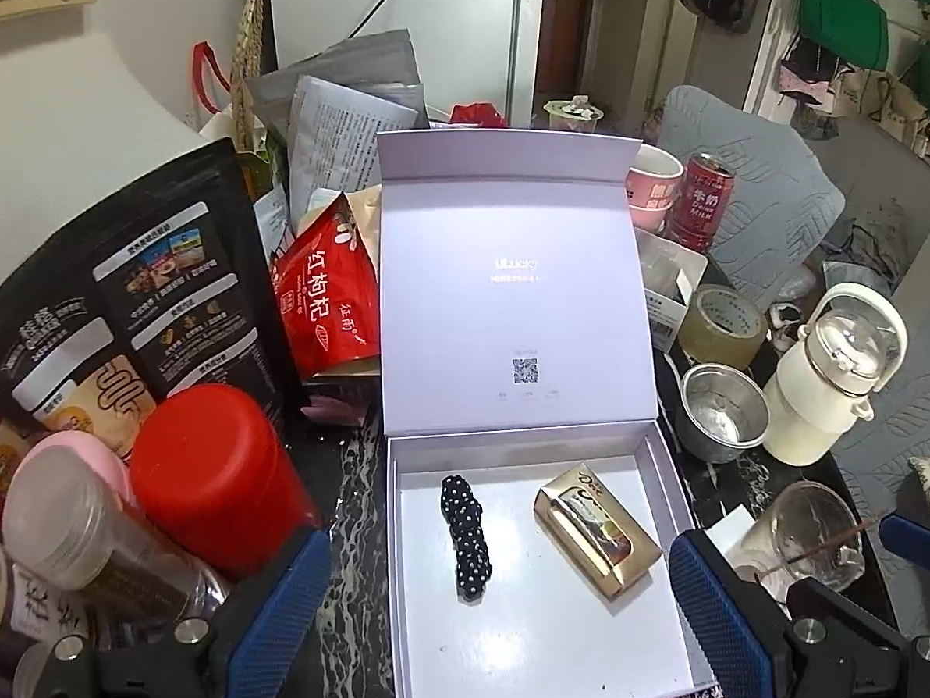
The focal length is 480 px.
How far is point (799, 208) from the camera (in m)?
0.506
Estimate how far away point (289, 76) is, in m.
0.394
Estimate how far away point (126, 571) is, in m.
0.157
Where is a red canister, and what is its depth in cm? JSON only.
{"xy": [214, 478], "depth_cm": 22.8}
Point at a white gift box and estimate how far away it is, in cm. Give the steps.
Position in the image: (517, 361)
Edge pixels: (388, 439), (657, 408)
Size in the image = √((657 - 388)² + (439 - 408)²) = 271 px
Actual size ≈ 21.9 cm
Depth = focal length × actual size / size in the image = 480 × 21.9 / 271 = 38.8 cm
